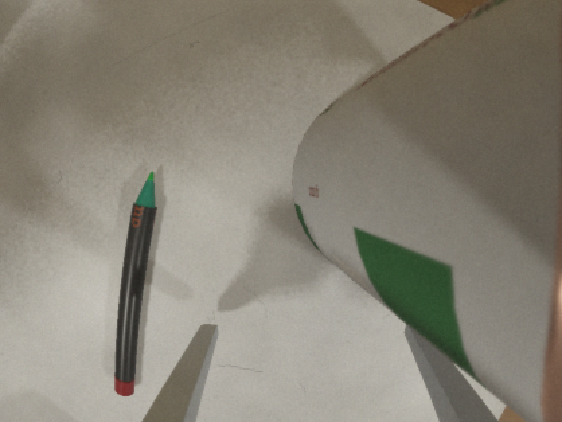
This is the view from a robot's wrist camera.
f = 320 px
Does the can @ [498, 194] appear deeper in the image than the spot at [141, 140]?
no
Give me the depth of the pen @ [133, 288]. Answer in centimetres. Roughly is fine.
11 cm
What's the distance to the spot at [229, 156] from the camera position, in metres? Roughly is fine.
0.12 m
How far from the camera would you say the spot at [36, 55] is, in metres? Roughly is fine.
0.10 m
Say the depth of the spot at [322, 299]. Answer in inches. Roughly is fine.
5 in
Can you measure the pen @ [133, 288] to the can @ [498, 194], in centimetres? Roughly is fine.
11 cm
